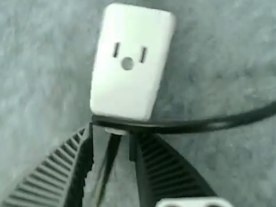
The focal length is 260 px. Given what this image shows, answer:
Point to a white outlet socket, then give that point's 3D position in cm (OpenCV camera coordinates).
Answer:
(131, 63), at (-0.2, -1.5, 10.1)

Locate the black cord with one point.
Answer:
[211, 121]

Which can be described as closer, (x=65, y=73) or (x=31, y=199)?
(x=31, y=199)

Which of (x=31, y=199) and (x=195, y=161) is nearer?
(x=31, y=199)

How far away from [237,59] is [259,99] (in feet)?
0.07

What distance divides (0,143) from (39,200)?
7.4cm

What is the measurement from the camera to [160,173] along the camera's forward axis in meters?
0.09

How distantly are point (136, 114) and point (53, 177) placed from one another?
0.125ft

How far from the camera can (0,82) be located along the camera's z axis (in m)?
0.14

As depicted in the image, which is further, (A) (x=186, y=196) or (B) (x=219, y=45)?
(B) (x=219, y=45)

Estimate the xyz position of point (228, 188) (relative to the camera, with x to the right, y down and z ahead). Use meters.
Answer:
(0.041, 0.039, 0.125)

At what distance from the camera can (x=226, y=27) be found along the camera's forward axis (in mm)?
127

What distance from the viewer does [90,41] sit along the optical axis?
0.441 feet

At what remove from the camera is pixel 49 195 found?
0.08 m

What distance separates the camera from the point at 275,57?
124 millimetres

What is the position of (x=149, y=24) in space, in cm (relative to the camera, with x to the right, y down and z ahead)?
(0.4, -3.1, 10.0)

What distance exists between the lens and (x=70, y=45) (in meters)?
0.14

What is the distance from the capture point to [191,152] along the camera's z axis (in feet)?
0.42
